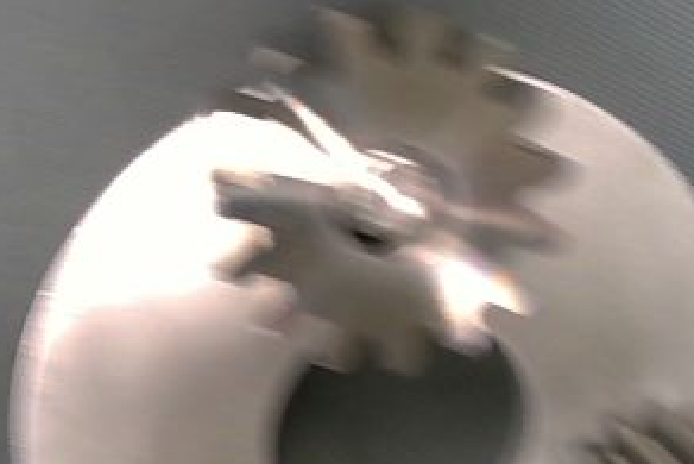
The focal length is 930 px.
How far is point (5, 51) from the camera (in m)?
0.147
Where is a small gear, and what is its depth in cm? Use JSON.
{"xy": [390, 248], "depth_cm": 12.7}
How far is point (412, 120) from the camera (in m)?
0.120
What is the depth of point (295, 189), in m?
0.122
